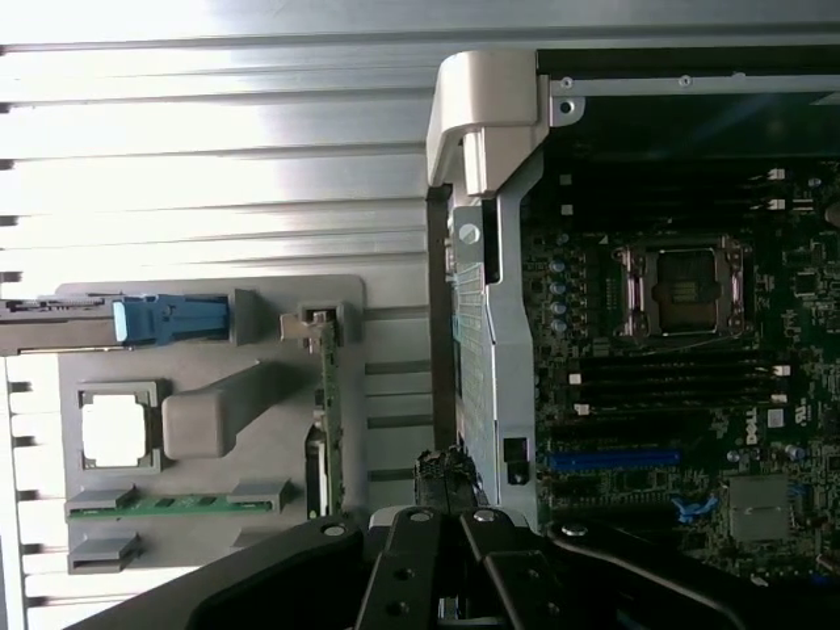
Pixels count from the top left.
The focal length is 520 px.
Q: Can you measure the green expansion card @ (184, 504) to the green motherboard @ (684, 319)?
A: Looks like 37.4 cm.
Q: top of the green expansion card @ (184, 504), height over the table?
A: Its top is 3.5 cm up.
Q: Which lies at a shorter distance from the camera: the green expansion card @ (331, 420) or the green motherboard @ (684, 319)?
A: Should be the green expansion card.
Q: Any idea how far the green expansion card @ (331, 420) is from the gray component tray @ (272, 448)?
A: Around 9.3 cm.
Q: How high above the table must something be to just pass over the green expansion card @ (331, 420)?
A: It reaches 8.3 cm.
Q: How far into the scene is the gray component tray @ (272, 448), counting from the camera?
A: Somewhere near 37.4 cm.
